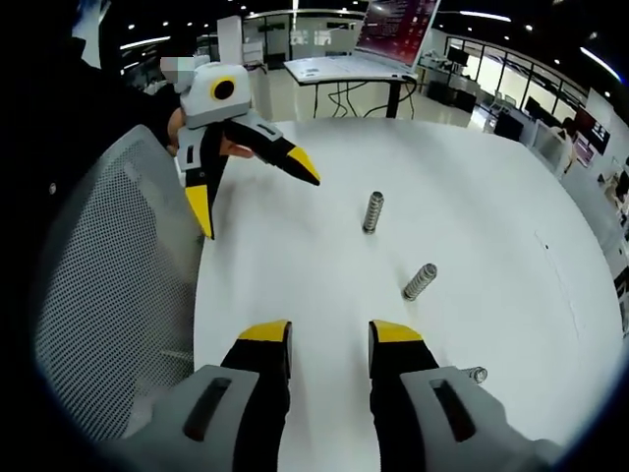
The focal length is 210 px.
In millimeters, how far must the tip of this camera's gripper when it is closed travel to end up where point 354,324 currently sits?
68

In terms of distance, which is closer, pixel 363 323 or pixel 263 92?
pixel 363 323

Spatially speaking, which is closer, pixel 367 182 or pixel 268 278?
pixel 268 278

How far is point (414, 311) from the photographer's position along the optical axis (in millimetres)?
188

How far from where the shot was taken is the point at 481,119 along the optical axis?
117.98 inches

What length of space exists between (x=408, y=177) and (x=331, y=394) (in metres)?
0.334

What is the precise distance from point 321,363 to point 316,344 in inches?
0.74

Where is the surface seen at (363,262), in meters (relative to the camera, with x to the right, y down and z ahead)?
(0.046, 0.033, 0.227)

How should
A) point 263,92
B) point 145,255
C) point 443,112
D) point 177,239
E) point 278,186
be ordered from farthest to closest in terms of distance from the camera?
point 443,112 → point 263,92 → point 278,186 → point 177,239 → point 145,255

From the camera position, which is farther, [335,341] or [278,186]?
[278,186]

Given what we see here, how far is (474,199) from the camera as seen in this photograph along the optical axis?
30.2 centimetres

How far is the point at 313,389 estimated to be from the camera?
14.3 centimetres

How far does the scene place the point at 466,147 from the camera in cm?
44.0

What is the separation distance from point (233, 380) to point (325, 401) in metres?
0.131

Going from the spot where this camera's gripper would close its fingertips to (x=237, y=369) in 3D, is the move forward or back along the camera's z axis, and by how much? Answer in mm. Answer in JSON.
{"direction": "back", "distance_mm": 65}

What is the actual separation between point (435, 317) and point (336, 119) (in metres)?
0.500

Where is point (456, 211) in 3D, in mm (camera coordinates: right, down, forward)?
(212, -33, 279)

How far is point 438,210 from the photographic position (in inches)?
10.98

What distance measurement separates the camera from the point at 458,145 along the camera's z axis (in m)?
0.445

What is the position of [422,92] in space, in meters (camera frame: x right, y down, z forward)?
(2.286, -3.199, 3.567)

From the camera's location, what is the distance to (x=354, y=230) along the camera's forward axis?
0.837 feet

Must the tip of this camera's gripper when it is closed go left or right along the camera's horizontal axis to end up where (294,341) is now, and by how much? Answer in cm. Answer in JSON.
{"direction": "left", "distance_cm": 3.0}

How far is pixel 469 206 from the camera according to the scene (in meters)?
0.288

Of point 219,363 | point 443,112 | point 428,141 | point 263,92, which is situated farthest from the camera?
point 443,112

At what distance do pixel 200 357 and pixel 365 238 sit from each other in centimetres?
22.9

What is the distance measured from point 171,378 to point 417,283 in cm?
27.3

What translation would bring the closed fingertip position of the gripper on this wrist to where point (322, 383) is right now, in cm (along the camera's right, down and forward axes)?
(-0.3, 7.0, 2.1)
